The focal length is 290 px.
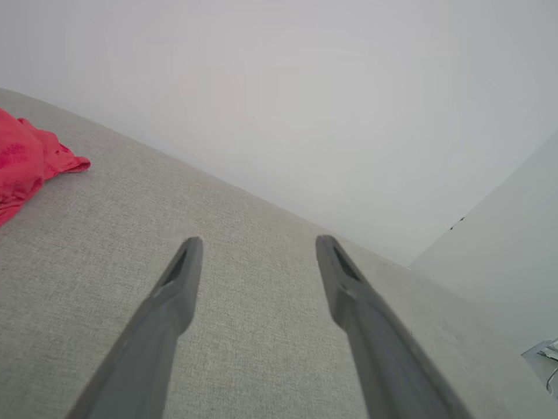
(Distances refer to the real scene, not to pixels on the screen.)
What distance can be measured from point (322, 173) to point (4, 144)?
549 millimetres

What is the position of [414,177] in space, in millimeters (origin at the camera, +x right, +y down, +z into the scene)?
(319, -75, 694)

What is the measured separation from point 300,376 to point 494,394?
311 mm

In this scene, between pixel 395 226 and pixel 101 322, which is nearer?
pixel 101 322

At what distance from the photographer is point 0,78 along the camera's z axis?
0.454m

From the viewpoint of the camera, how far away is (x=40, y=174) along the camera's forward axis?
208 mm

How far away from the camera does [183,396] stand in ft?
0.606

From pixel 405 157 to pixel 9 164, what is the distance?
67.6 cm

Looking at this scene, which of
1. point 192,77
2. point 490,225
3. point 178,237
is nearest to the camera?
point 178,237

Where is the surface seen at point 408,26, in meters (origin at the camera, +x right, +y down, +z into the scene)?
(0.231, -0.327, 0.510)

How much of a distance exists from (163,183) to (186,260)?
0.286 m

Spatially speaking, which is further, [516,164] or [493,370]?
[516,164]

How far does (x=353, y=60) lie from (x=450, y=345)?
488 mm

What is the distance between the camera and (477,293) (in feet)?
3.337

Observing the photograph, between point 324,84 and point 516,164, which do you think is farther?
point 516,164

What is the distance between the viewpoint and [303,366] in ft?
0.817

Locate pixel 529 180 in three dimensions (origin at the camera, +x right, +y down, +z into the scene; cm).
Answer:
(66.7, -7.9, 78.2)

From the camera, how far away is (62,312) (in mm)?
178

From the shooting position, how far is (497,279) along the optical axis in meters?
0.977

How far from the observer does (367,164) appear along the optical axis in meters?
0.655

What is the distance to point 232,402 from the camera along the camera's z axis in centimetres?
19.8

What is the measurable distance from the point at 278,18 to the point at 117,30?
0.885 feet

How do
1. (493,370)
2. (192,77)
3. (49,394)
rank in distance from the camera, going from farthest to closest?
1. (192,77)
2. (493,370)
3. (49,394)
